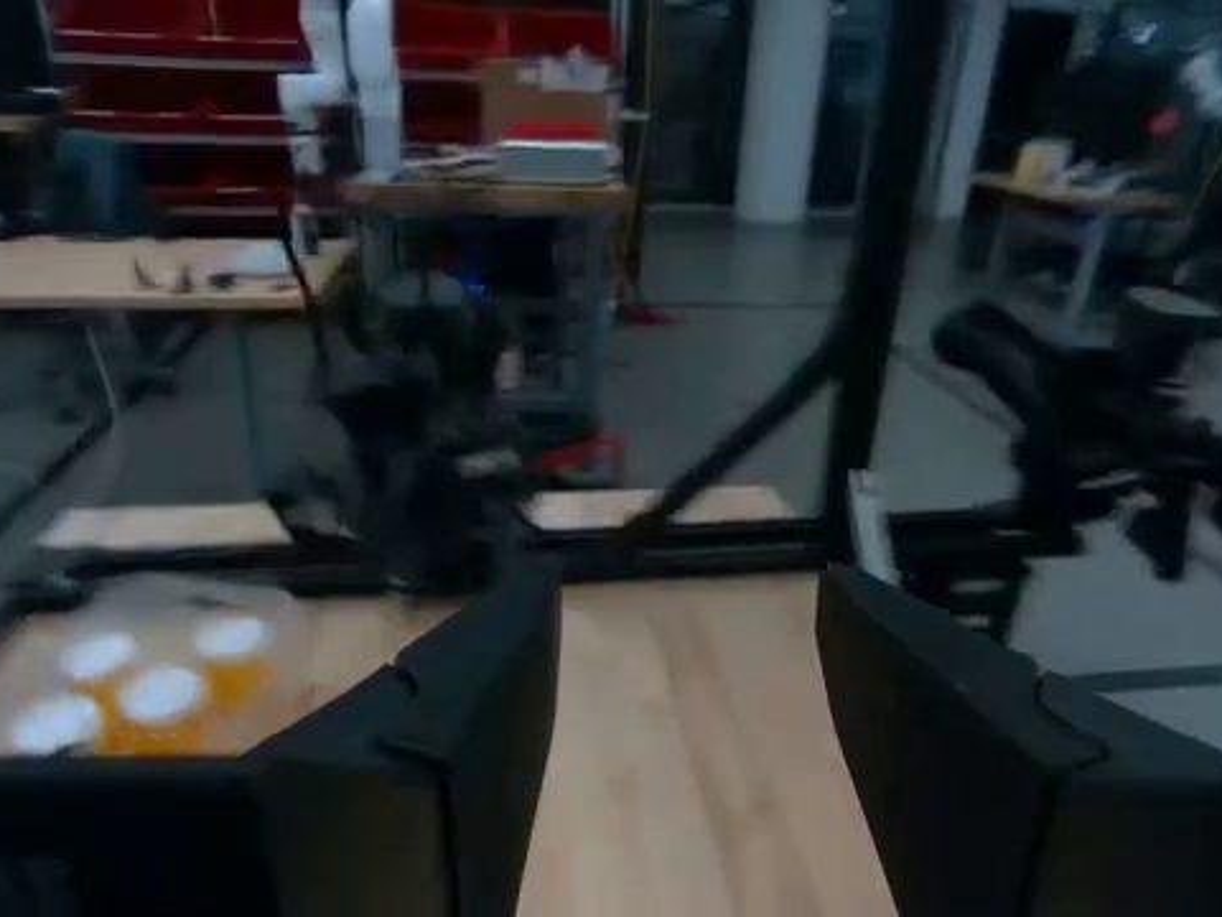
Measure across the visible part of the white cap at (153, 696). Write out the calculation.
Physical size ≈ 5.2 cm
Edges: (120, 696), (204, 696)
Apparent size = 204 - 120 = 84 px
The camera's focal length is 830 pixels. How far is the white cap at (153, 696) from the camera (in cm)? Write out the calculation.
Distance = focal length × physical size / apparent size = 830 × 5.2 / 84 = 51.4 cm
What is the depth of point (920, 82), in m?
0.616
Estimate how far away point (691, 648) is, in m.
0.693
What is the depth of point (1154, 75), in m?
4.575
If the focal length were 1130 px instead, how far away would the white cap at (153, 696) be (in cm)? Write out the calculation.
Distance = focal length × physical size / apparent size = 1130 × 5.2 / 84 = 70.0 cm
